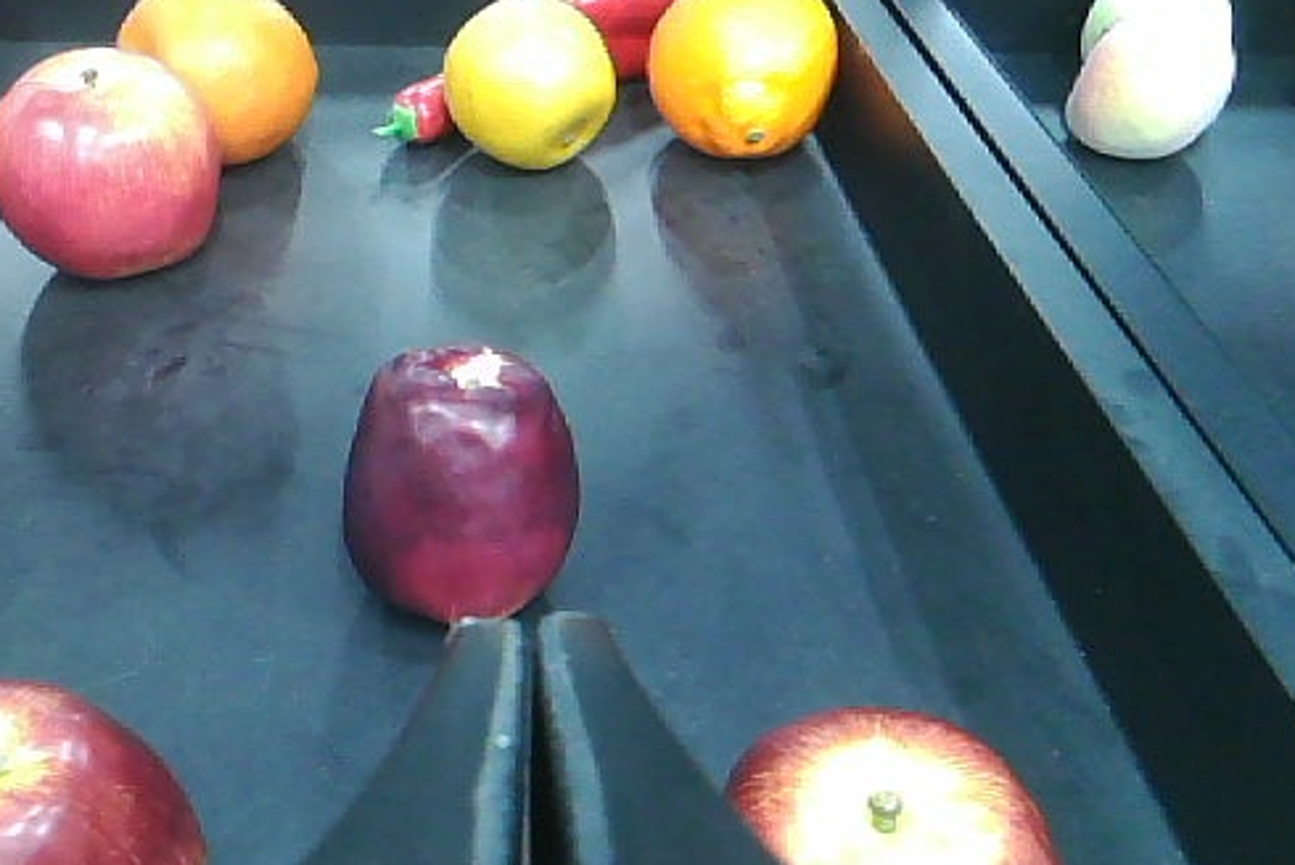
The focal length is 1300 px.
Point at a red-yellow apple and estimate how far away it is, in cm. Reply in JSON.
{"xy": [899, 853], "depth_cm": 27.6}
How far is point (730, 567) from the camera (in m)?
0.45
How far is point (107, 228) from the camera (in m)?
0.54
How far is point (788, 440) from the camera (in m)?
0.51
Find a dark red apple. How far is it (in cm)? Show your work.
Location: (458, 482)
Edge pixels: (344, 485), (577, 485)
Size in the image = 577 − 344 = 233 px
Actual size ≈ 7.1 cm
Distance from the camera = focal length × actual size / size in the image = 1300 × 7.1 / 233 = 39.6 cm
